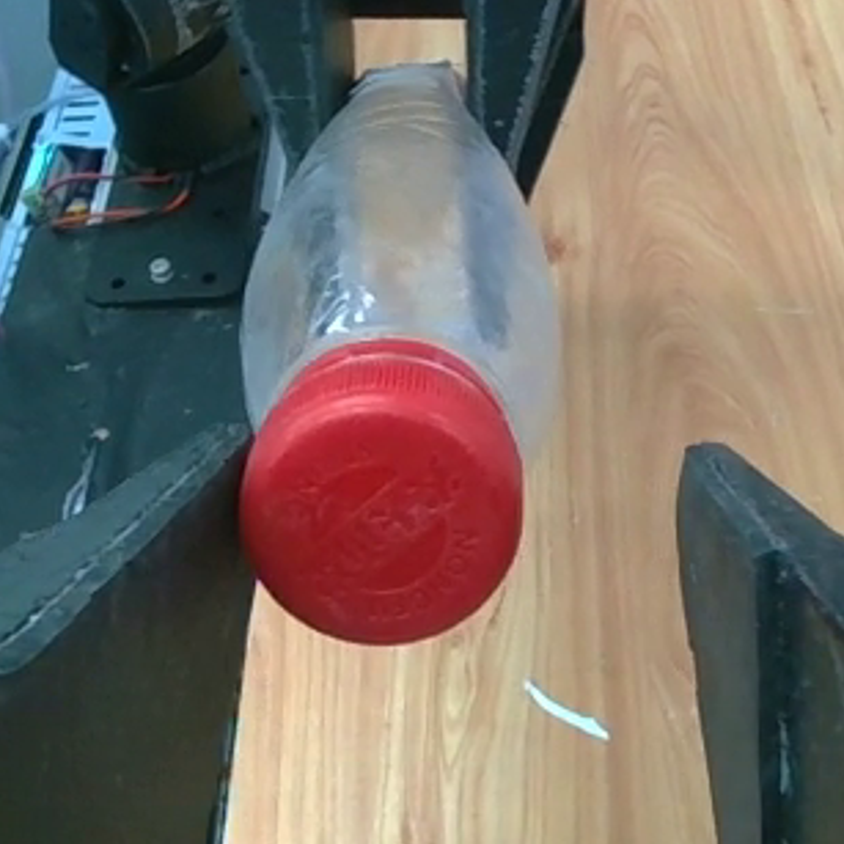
Work out how far the red cap near (383, 479) is from the camera's viewpoint. Tell me briefly. The range from the camera to the red cap near (383, 479) is 12.5 centimetres.
In the real world, how wide is the red cap near (383, 479)? Tell me briefly. The breadth of the red cap near (383, 479) is about 3.0 centimetres.
